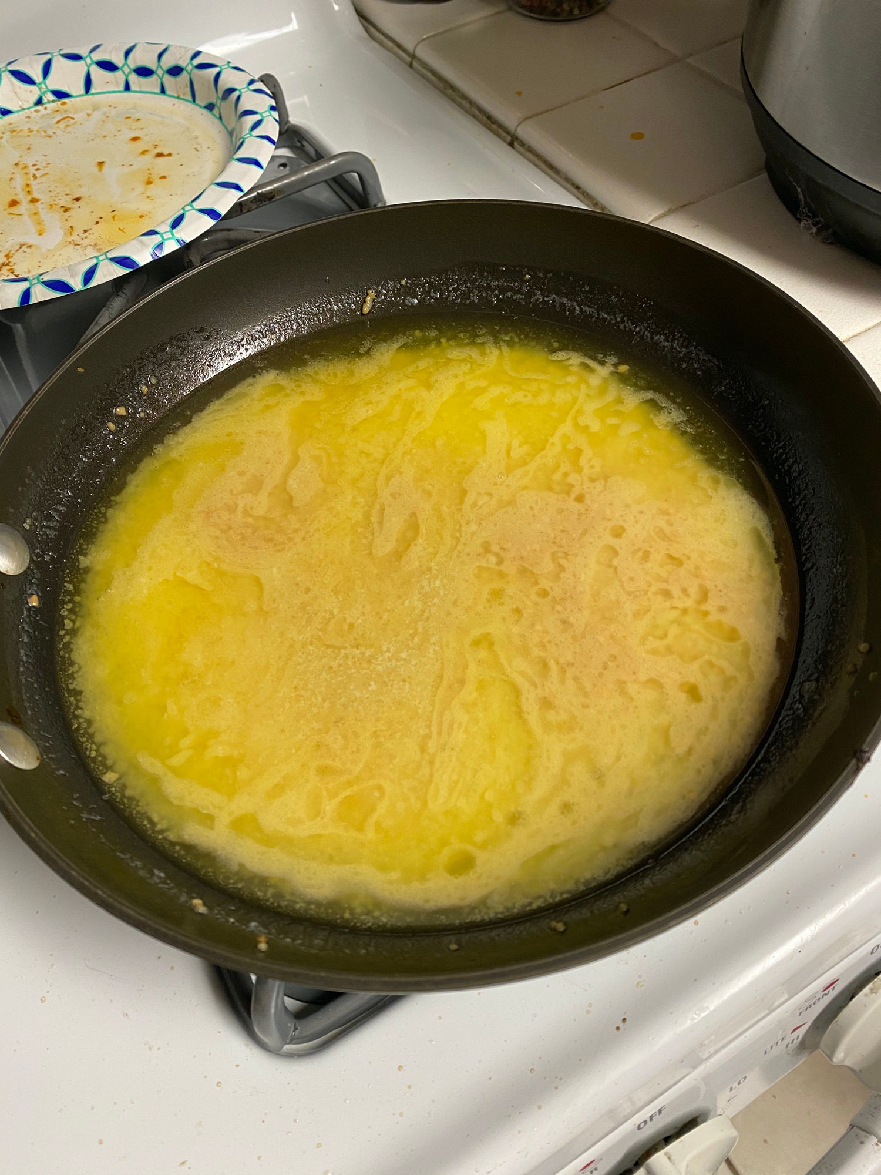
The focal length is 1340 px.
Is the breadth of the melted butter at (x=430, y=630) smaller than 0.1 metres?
No
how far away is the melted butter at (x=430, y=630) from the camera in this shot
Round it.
18 inches
